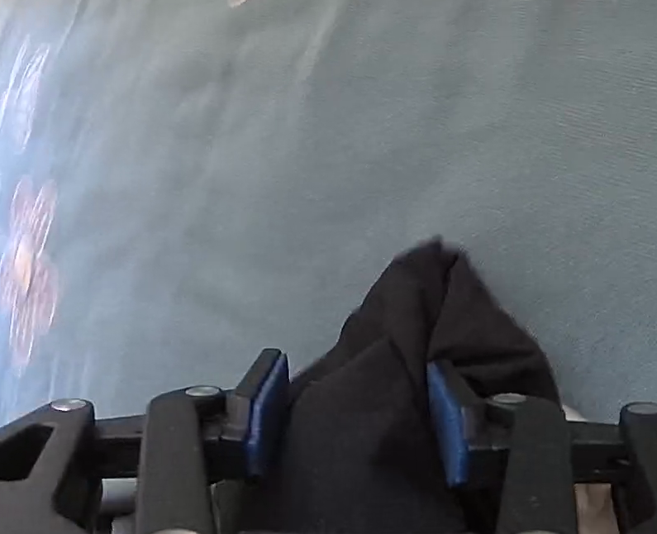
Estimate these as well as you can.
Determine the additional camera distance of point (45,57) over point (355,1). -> 30.5 cm
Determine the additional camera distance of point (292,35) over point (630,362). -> 12.2 cm
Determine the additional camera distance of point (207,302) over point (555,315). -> 12.0 cm
